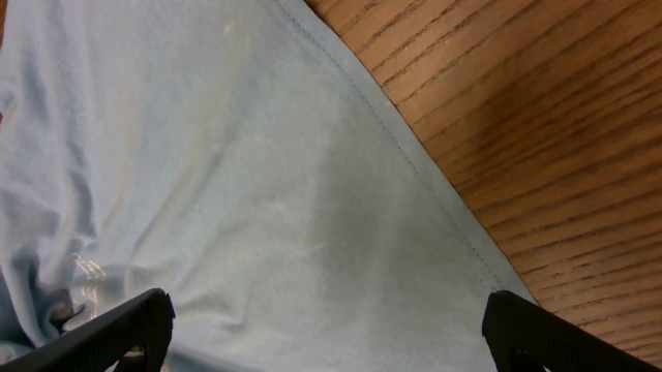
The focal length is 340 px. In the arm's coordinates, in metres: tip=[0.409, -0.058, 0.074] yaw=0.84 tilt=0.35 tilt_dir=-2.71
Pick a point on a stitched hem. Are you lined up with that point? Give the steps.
Stitched hem: at (414, 166)
Spot straight below the gripper: (380, 209)
Gap right in the image ≈ 0.015 m
Gap up in the image ≈ 0.024 m
Image right, in the arm's axes = (cos(yaw), sin(yaw)) = (cos(0.84), sin(0.84)) = (0.667, 0.745)
Image up, in the arm's axes = (-sin(yaw), cos(yaw)) = (-0.745, 0.667)
Move = gap right × image right + gap up × image up = 0.015 × (0.667, 0.745) + 0.024 × (-0.745, 0.667) = (-0.008, 0.027) m
Target = tip + move = (0.409, -0.058) + (-0.008, 0.027) = (0.401, -0.031) m
Distance to move = √((-0.008)² + 0.027²) = 0.028 m
Lined up (within 0.02 m)? 0.028 ≥ 0.02, so no
